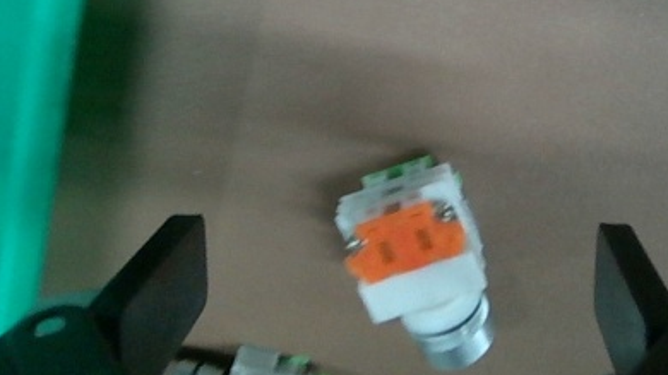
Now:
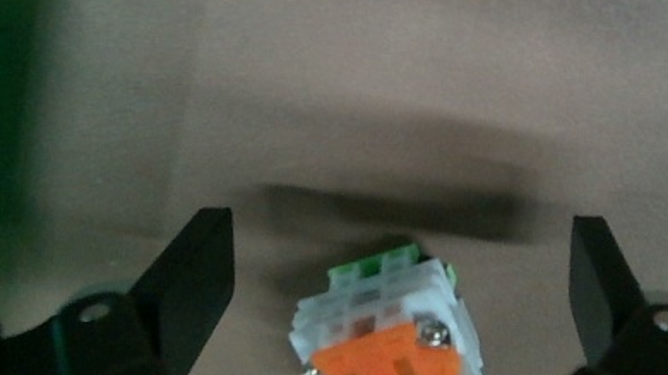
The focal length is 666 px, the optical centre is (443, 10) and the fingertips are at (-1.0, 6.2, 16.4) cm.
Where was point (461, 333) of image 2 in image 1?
[465, 216]
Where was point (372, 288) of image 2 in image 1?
[397, 185]
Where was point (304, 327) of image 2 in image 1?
[346, 213]
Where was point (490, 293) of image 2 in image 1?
[490, 199]
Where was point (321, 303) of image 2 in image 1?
[358, 197]
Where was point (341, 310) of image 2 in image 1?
[374, 200]
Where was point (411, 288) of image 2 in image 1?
[427, 182]
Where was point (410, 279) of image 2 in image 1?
[426, 177]
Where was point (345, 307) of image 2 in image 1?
[377, 197]
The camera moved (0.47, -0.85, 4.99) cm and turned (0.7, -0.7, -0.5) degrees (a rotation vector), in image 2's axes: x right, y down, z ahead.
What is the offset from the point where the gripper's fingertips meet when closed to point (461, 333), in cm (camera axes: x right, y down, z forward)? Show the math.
Same point in image 1: (465, 216)
Lens distortion: small
Corrected for the turn = (465, 216) rotated by (-0.7, 0.7, 0.5) degrees = (471, 225)
Shift in y = 225 - 333 = -108 px
Pixels from centre = 225 - 10 = 215 px
Depth = (focal length * move down - pixels from centre * move ahead) / shift = (666 * (-0.85) - 215 * 4.99) / (-108) = (-566.1 - 1072.85) / (-108) = -1638.95 / (-108) = 15.2 cm
Right of the camera = (x - centre x) * depth / focal length = (461 - 443) * 15.2 / 666 = 0.4 cm
Down from the camera = (y - centre y) * depth / focal length = (333 - 10) * 15.2 / 666 = 7.4 cm
From the fingertips = (right, down, depth) - fingertips = (0.4, 7.4, 15.2) - (-1.0, 6.2, 16.4) = (1.4, 1.2, -1.2) cm
Between the fingers? maybe
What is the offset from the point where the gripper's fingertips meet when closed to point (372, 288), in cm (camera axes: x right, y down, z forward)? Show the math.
Same point in image 1: (397, 185)
Lens distortion: small
Corrected for the turn = (397, 185) rotated by (-0.7, 0.7, 0.5) degrees = (403, 193)
Shift in y = 193 - 288 = -95 px
Pixels from centre = 193 - 10 = 183 px
Depth = (focal length * move down - pixels from centre * move ahead) / shift = (666 * (-0.85) - 183 * 4.99) / (-95) = (-566.1 - 913.17) / (-95) = -1479.27 / (-95) = 15.6 cm
Right of the camera = (x - centre x) * depth / focal length = (372 - 443) * 15.6 / 666 = -1.7 cm
Down from the camera = (y - centre y) * depth / focal length = (288 - 10) * 15.6 / 666 = 6.5 cm
From the fingertips = (right, down, depth) - fingertips = (-1.7, 6.5, 15.6) - (-1.0, 6.2, 16.4) = (-0.7, 0.3, -0.8) cm
Between the fingers? yes
